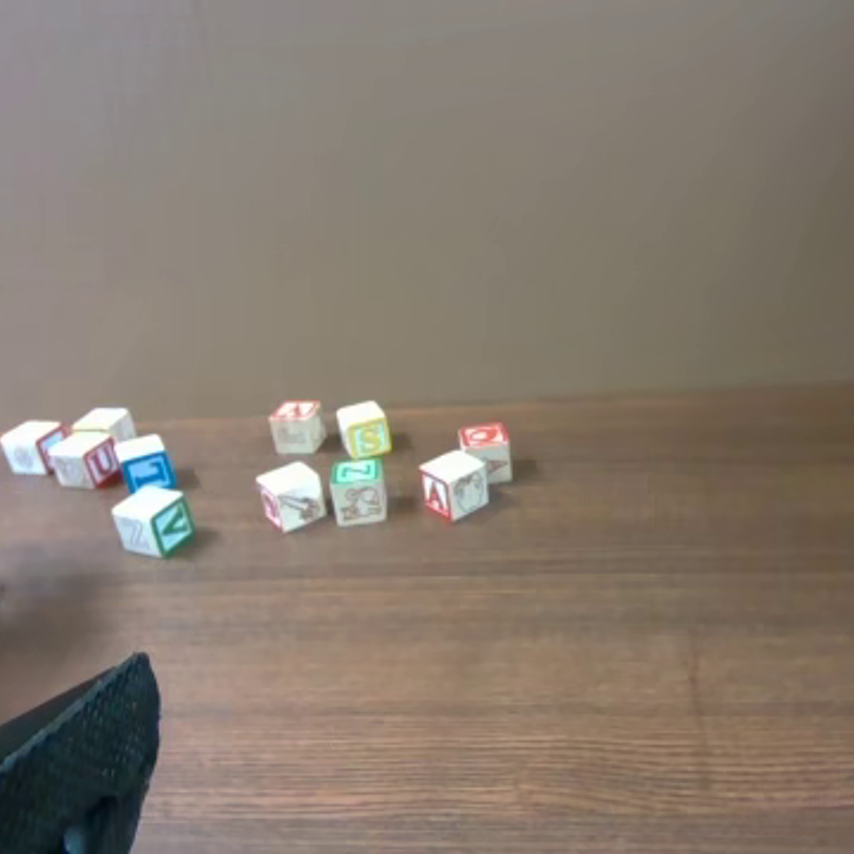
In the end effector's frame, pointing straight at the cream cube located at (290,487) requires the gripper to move down.
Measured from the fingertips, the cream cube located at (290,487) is 40 cm away.
